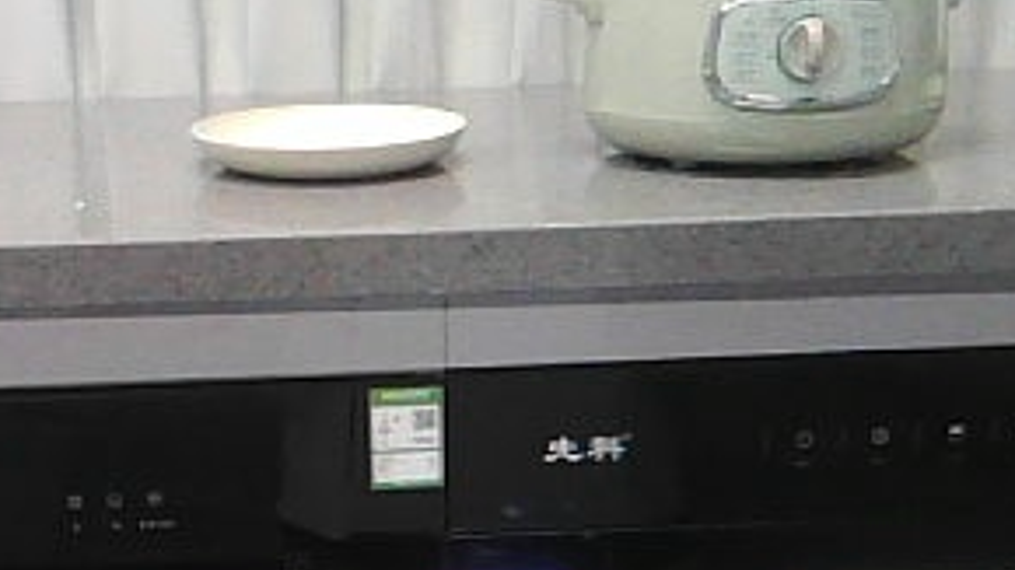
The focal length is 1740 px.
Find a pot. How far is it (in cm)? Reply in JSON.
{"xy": [761, 64], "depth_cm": 111.4}
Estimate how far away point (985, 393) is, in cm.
106.2
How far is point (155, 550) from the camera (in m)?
1.054
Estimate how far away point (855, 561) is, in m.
1.081
